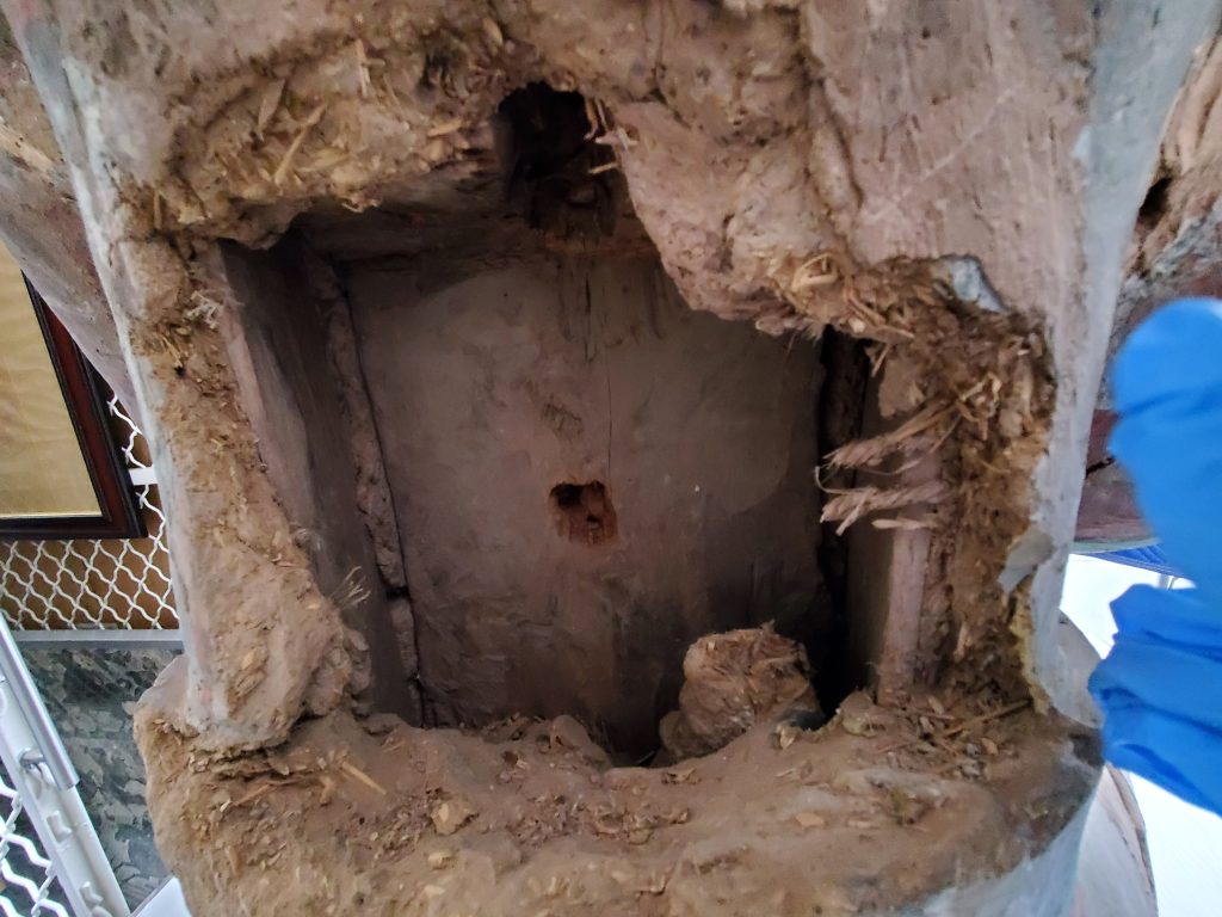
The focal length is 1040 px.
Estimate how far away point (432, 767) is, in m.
0.312
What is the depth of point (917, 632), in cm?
30.2
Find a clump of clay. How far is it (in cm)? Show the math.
Position in the image: (734, 690)
Edges: (661, 737), (801, 647)
Size in pixels = √((801 − 661)² + (737 − 647)²) = 166 px
True size ≈ 5.5 cm
Distance = focal length × true size ÷ size in pixels = 1040 × 5.5 ÷ 166 = 34.5 cm
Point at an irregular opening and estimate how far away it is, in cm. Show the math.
Position in the image: (544, 442)
Edges: (314, 211), (832, 706)
Size in pixels = √((832 − 314)² + (706 − 211)²) = 716 px
True size ≈ 26.4 cm
Distance = focal length × true size ÷ size in pixels = 1040 × 26.4 ÷ 716 = 38.3 cm
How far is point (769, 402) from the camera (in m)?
0.379
